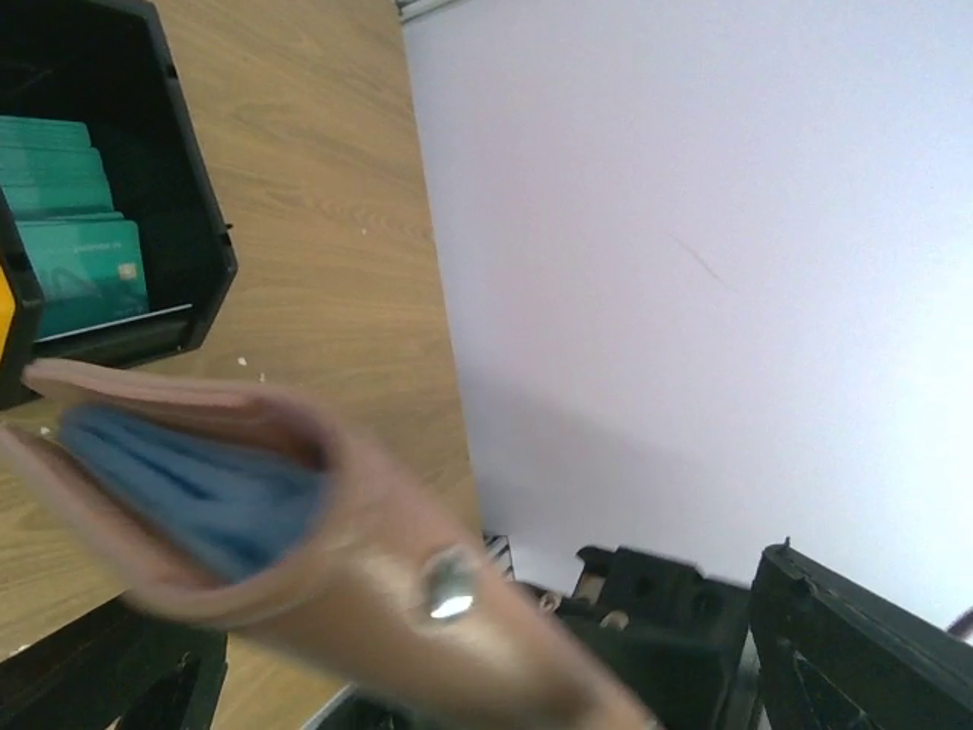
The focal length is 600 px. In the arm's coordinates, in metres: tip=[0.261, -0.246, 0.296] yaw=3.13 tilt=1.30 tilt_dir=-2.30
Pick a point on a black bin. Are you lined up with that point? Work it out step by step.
Black bin: at (88, 61)
Spot straight below the gripper: left of the picture
Offset right in the picture ≈ 0.037 m
Offset up in the picture ≈ 0.265 m
Picture right, in the arm's axes = (cos(yaw), sin(yaw)) = (cos(3.13), sin(3.13)) = (-1.000, 0.012)
Picture up, in the arm's axes = (-sin(yaw), cos(yaw)) = (-0.012, -1.000)
Move = offset right × picture right + offset up × picture up = 0.037 × (-1.000, 0.012) + 0.265 × (-0.012, -1.000) = (-0.040, -0.265) m
New position = tip + move = (0.261, -0.246) + (-0.040, -0.265) = (0.221, -0.511) m
Distance to move = √((-0.040)² + (-0.265)²) = 0.268 m
Lined up (within 0.02 m)? 0.268 ≥ 0.02, so no
